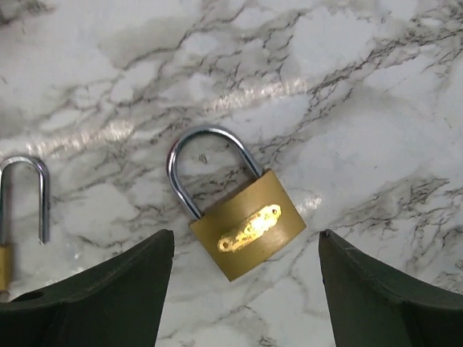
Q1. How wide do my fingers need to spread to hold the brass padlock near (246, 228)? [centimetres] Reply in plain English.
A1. Maybe 5.8 cm.

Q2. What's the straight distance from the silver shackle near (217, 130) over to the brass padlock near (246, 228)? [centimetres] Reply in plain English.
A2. Somewhere around 6.8 cm.

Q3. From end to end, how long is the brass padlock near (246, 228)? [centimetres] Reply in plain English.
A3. Approximately 10.0 cm.

